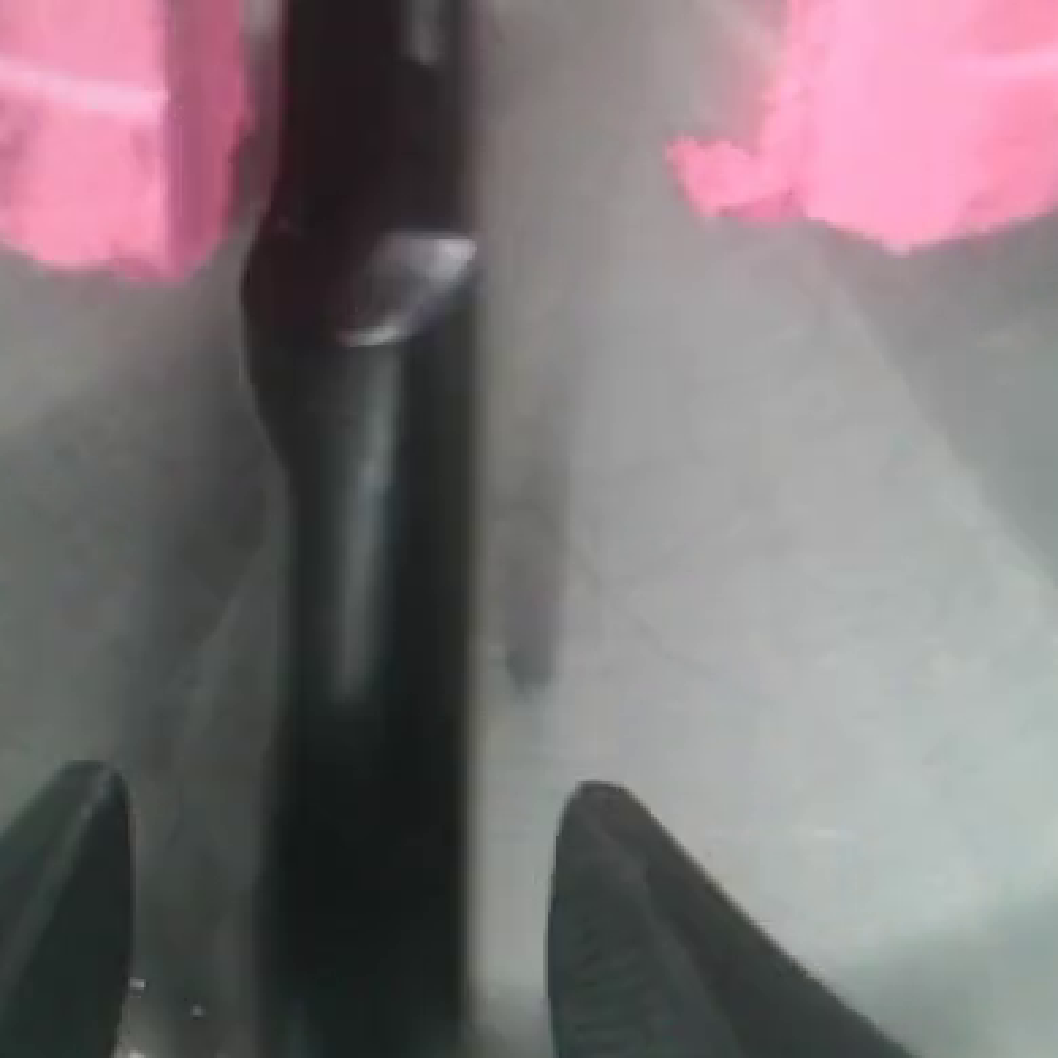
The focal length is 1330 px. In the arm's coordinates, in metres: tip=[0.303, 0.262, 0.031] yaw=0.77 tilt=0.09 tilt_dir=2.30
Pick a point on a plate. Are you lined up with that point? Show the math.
Plate: at (793, 600)
Spot straight below the gripper: (348, 914)
Error right in the picture ≈ 0.042 m
Error up in the picture ≈ 0.029 m
Picture right, in the arm's axes = (cos(yaw), sin(yaw)) = (cos(0.77), sin(0.77)) = (0.718, 0.696)
Picture up, in the arm's axes = (-sin(yaw), cos(yaw)) = (-0.696, 0.718)
Move = error right · picture right + error up · picture up = 0.042 · (0.718, 0.696) + 0.029 · (-0.696, 0.718) = (0.010, 0.050) m
Goal = tip + move = (0.303, 0.262) + (0.010, 0.050) = (0.313, 0.312) m
Distance to move = √(0.010² + 0.050²) = 0.051 m
Lined up (within 0.02 m)? 0.051 ≥ 0.02, so no
